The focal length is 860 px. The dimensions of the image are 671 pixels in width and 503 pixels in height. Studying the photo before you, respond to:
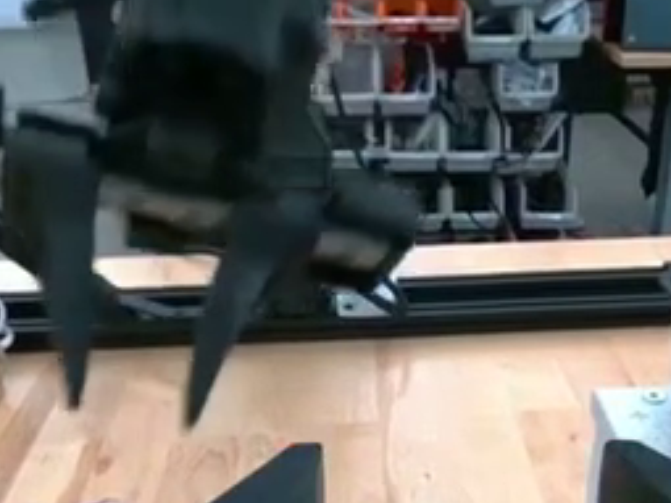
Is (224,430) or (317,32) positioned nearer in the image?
(317,32)

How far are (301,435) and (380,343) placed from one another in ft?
0.454

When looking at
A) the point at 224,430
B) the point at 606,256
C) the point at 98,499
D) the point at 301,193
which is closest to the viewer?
the point at 301,193

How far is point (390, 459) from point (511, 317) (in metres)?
0.198

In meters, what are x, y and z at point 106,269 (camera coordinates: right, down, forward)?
(-0.214, 0.019, 0.811)

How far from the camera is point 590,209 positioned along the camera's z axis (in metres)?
3.005

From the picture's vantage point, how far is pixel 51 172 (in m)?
0.272

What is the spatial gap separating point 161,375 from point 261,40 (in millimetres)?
432

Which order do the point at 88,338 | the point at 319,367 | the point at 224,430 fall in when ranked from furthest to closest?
the point at 319,367
the point at 224,430
the point at 88,338

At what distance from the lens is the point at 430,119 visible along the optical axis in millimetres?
2291

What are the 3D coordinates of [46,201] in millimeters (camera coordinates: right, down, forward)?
(-90, -15, 272)

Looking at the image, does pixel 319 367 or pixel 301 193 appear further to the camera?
pixel 319 367

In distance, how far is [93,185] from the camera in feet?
0.916

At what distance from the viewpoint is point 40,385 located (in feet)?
2.125

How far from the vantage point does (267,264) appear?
0.970 ft

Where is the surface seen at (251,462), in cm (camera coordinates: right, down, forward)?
(-5.4, 13.7, 54.3)

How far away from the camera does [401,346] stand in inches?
26.61

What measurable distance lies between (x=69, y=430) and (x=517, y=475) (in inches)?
12.09

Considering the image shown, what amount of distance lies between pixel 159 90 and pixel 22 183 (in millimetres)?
53

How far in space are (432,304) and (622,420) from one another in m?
0.374

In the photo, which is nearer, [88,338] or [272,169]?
[88,338]

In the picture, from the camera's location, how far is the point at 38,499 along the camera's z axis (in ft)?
1.706

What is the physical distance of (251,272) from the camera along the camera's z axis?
0.294m
